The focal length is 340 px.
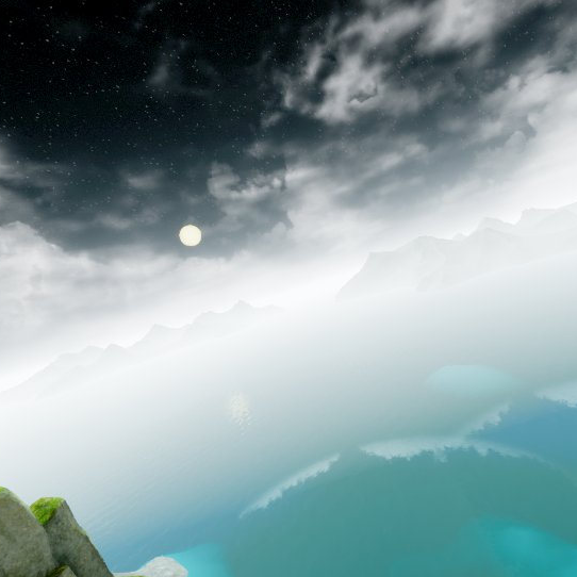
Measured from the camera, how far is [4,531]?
10180mm

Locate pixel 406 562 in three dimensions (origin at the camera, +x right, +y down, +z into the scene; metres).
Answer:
(15.75, 36.04, 45.73)

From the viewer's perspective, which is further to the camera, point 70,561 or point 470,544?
point 470,544

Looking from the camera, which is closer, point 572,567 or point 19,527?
point 19,527

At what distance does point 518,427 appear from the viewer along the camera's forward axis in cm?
7297

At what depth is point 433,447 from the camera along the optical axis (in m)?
76.1

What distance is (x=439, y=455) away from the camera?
73344mm

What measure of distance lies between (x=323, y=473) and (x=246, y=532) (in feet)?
65.7

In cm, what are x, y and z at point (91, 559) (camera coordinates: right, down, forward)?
(-636, 884, 1200)

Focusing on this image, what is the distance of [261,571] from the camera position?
5892cm

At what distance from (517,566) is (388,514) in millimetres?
25849

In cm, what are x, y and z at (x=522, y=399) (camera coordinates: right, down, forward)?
(5484, 2602, 7751)

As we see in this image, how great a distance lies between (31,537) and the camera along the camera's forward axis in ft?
34.7

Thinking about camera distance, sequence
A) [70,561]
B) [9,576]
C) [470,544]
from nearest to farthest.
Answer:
1. [9,576]
2. [70,561]
3. [470,544]

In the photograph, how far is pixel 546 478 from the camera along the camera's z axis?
183 ft

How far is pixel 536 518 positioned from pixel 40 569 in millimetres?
58891

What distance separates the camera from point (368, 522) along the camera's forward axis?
6279 cm

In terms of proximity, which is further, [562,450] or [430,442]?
[430,442]

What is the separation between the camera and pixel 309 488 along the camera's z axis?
77288 mm

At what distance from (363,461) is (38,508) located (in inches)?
3151

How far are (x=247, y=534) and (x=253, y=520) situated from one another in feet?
16.5

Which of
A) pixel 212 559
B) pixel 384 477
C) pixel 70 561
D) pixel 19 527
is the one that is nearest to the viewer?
pixel 19 527

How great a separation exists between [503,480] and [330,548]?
109ft
